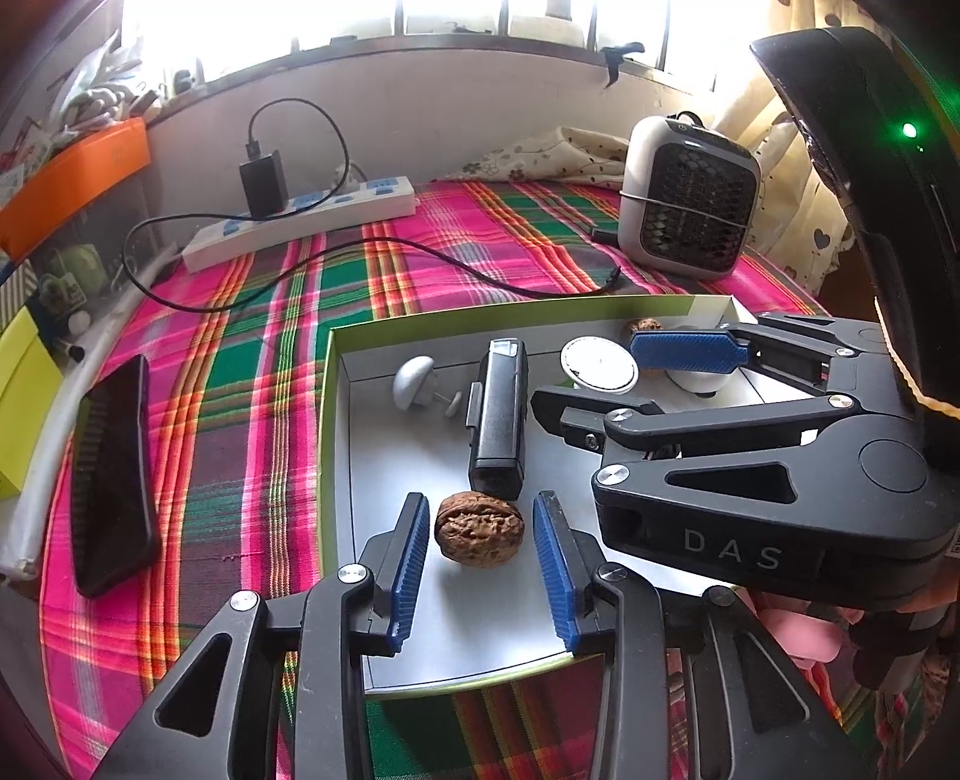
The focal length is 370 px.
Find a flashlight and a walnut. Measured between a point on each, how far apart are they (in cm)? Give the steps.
Flashlight: at (499, 414), depth ≈ 13.6 cm
Walnut: at (480, 530), depth ≈ 10.9 cm
Difference across the image ≈ 3.6 cm
Depth difference = 13.6 − 10.9 = 2.7 cm
Total distance = √(difference across the image² + depth difference²) = √(3.6² + 2.7²) = 4.5 cm
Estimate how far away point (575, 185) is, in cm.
42.6
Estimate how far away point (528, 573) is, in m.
0.12
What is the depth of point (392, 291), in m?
0.23
